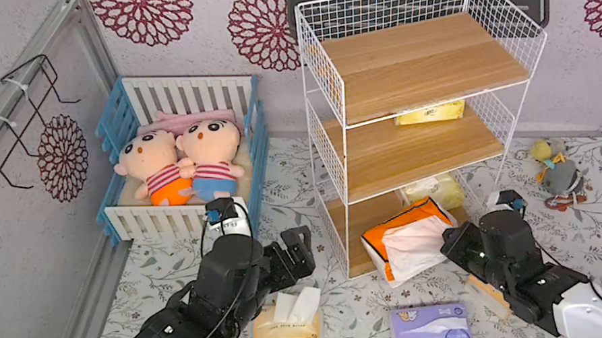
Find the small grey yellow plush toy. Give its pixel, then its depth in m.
(559, 176), 1.086 m
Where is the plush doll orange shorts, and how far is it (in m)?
(152, 159), 1.020 m
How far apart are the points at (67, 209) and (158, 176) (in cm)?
18.6
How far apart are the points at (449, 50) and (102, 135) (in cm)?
68.0
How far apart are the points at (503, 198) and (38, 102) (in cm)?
78.3
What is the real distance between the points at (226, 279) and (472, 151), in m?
0.501
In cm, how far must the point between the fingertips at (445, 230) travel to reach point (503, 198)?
12.7
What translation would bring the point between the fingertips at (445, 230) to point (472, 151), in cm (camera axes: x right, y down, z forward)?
4.5, -13.9, -1.6
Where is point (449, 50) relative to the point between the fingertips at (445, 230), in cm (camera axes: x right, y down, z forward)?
-1.1, -29.3, -9.4
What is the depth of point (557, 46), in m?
1.107
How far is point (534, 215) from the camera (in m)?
1.088
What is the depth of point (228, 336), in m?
0.553
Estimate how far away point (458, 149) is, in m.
0.867
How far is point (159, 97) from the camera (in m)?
1.085
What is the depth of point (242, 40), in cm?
108.3
